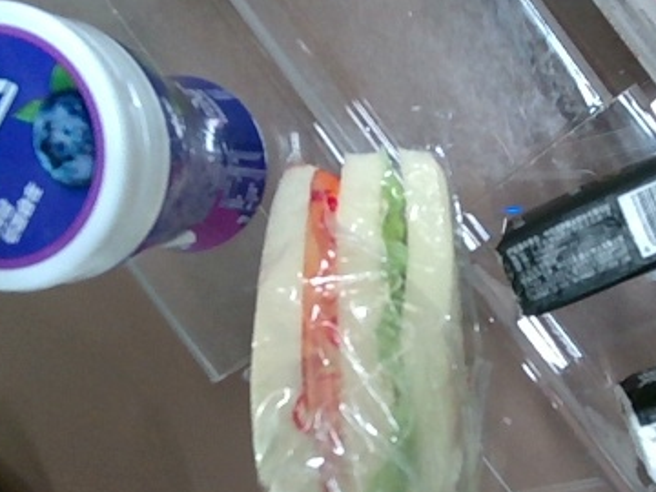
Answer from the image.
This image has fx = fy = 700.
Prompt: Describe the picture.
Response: A plastic-wrapped sandwich with red and green fillings sits between a white-lidded purple-blue container with a blueberry picture and a black package with a white label, with clear plastic pieces around them on a brownish surface.

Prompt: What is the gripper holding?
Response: No gripper can be clearly seen in the photo, so I can't tell that it is holding anything.

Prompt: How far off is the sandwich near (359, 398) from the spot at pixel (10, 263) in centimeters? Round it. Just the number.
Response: 7

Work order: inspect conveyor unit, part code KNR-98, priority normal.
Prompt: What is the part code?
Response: The part code is KNR-98.

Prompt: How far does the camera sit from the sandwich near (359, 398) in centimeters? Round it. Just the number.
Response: 13

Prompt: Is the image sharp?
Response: No, it is somewhat blurry and grainy, with bright glare on the clear plastic.

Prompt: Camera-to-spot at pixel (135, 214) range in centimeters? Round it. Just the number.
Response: 14

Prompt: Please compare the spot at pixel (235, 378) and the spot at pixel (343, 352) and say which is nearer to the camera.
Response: spot at pixel (343, 352)

